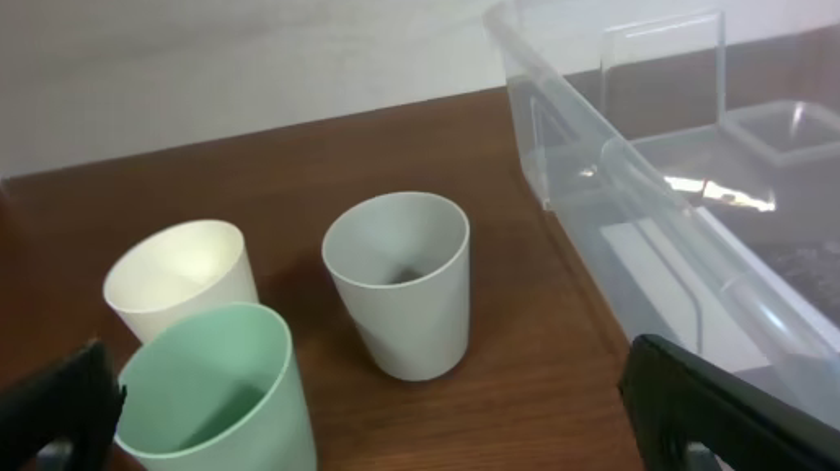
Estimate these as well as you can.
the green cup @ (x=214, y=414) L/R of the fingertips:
Left
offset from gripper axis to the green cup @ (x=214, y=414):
3.2 inches to the left; 6.1 inches down
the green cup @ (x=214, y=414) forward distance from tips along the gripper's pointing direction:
4.6 inches
